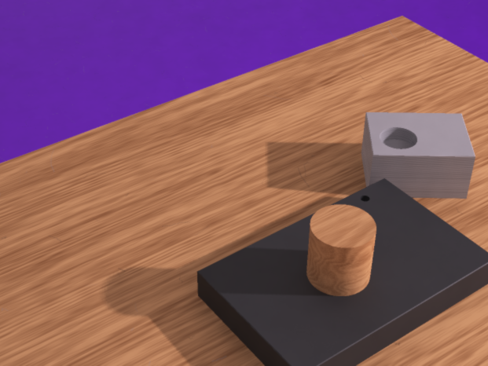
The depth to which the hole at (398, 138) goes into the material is 0.4 inches.
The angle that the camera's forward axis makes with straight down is 51°.
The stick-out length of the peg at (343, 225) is 1.6 inches.
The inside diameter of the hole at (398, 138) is 1.1 inches.
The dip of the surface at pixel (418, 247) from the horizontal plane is 0°.
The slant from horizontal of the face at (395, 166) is 90°.
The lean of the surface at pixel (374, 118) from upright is 90°.
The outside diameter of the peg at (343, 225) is 1.5 inches.
